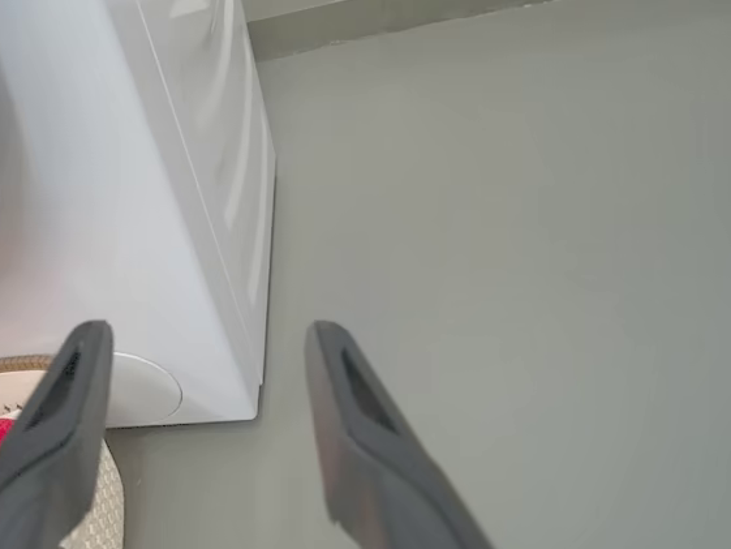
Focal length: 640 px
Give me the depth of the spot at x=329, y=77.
about 106 centimetres
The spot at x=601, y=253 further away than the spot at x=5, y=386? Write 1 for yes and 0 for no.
1
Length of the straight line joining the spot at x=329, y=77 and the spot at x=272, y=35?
about 16 centimetres
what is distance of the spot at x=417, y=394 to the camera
about 59 centimetres
